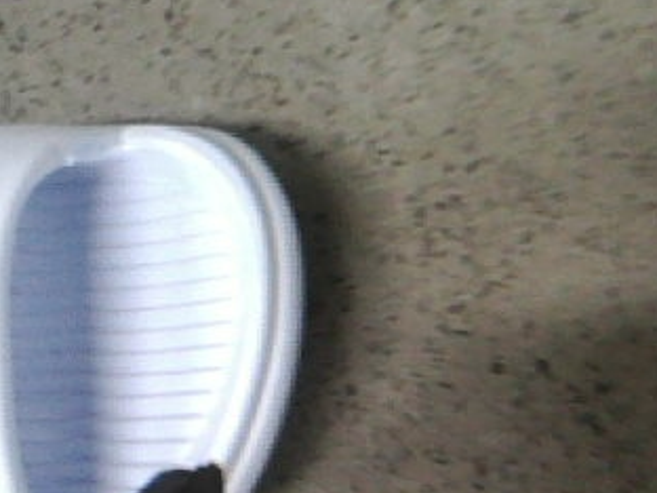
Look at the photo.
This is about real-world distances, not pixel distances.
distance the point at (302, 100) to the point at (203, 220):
5 centimeters
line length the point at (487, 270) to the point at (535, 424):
3 centimeters
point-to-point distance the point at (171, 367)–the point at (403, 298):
5 centimeters
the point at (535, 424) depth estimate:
21 centimeters
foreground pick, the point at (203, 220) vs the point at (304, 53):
the point at (203, 220)
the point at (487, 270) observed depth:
21 centimeters
